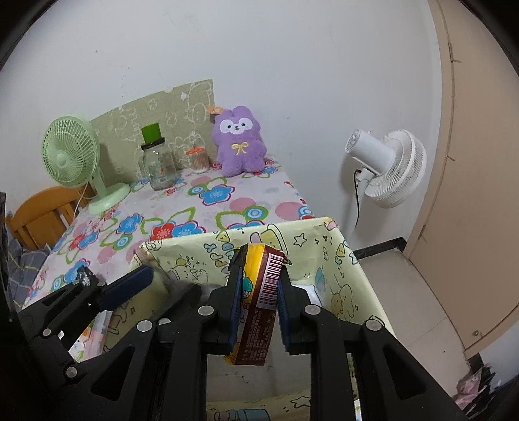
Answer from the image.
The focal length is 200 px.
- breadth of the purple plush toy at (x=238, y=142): 12.8 cm.
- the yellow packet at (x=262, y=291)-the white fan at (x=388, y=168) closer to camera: The yellow packet.
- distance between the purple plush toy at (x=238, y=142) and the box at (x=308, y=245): 39.4 cm.
